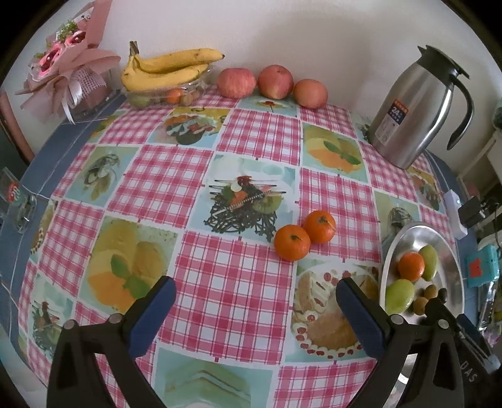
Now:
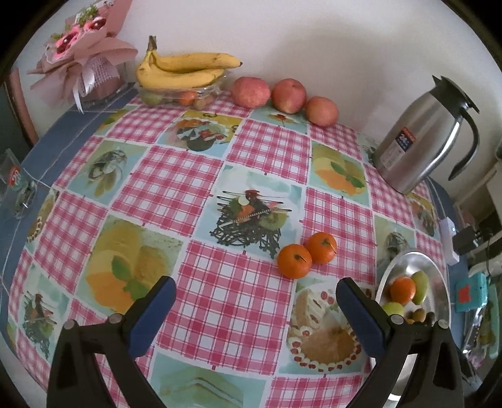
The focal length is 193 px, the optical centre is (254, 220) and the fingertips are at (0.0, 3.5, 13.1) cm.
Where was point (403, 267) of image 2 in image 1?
[409, 242]
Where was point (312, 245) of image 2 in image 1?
[309, 225]
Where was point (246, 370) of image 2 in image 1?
[250, 360]
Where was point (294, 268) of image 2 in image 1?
[291, 249]
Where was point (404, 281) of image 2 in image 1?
[412, 257]
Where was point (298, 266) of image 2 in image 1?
[295, 247]
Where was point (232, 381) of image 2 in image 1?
[236, 373]
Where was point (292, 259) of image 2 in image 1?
[289, 240]
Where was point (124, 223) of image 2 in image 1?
[120, 222]
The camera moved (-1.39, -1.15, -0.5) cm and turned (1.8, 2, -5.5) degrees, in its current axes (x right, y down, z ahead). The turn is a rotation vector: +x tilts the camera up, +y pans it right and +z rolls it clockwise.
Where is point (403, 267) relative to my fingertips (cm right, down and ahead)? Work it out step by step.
Match in image 1: (409, 242)
Lens distortion: too large to triangulate
Estimated depth ≈ 22.7 cm
Right of the camera ≈ 23.1 cm
Down from the camera ≈ 7.2 cm
From the fingertips = (right, down, depth) - fingertips = (23.1, 7.2, 22.7) - (0.0, 3.5, 13.1) = (23.1, 3.7, 9.6) cm
Between the fingers? no
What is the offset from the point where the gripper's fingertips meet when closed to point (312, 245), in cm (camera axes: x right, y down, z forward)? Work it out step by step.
Match in image 1: (309, 225)
Lens distortion: too large to triangulate
Estimated depth ≈ 20.4 cm
Right of the camera ≈ 6.4 cm
Down from the camera ≈ 2.7 cm
From the fingertips = (right, down, depth) - fingertips = (6.4, 2.7, 20.4) - (0.0, 3.5, 13.1) = (6.4, -0.8, 7.3) cm
Between the fingers? no
